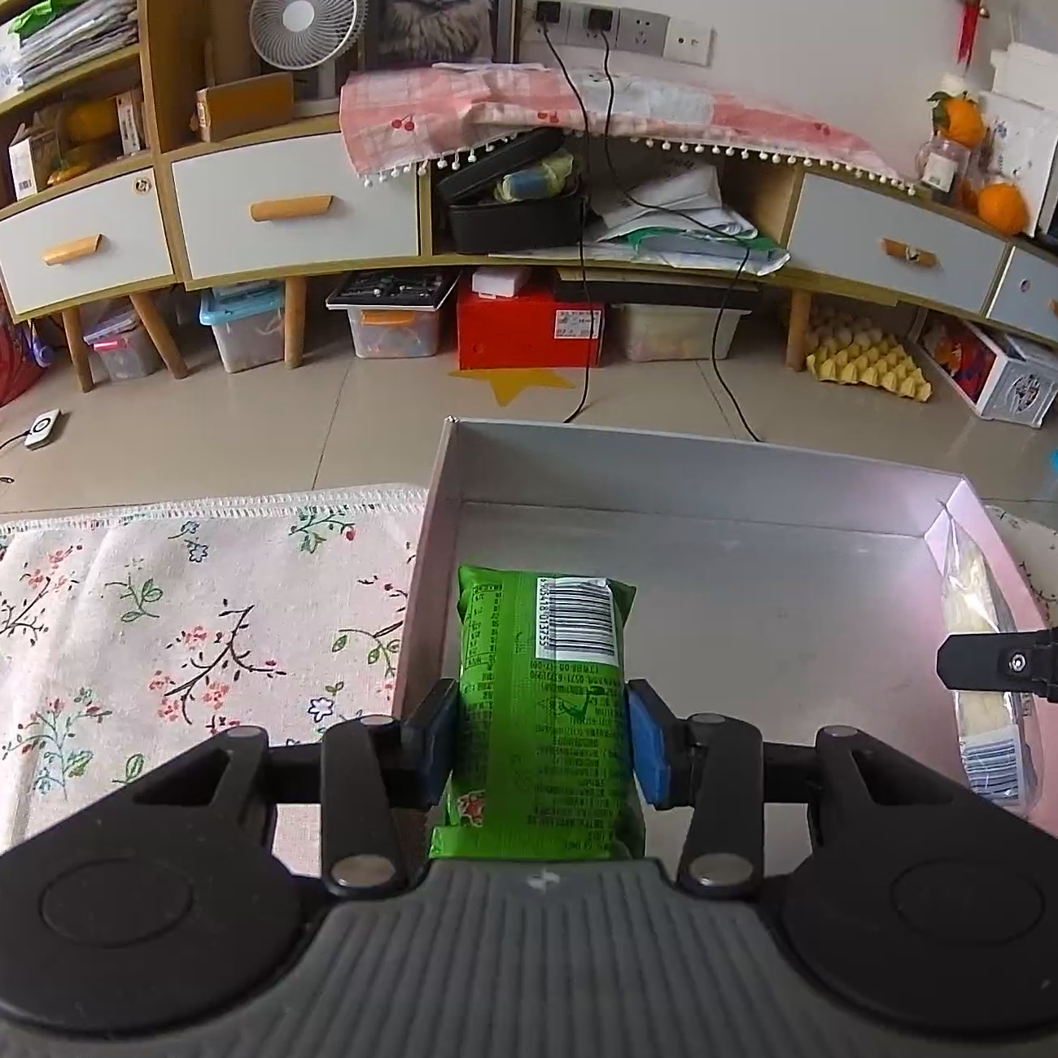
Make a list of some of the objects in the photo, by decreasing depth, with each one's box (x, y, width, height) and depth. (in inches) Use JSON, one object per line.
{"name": "yellow egg carton", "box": [806, 308, 126, 94], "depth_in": 40.1}
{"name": "clear plastic storage box", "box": [610, 304, 137, 57], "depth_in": 36.7}
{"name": "clear plastic storage box", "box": [347, 308, 95, 50], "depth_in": 35.4}
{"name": "red box", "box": [457, 279, 146, 90], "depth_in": 34.9}
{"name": "clear plastic storage box", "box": [199, 282, 85, 91], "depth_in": 33.7}
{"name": "clear plastic storage box", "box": [83, 302, 79, 80], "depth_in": 33.0}
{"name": "orange fruit", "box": [929, 92, 57, 58], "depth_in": 26.3}

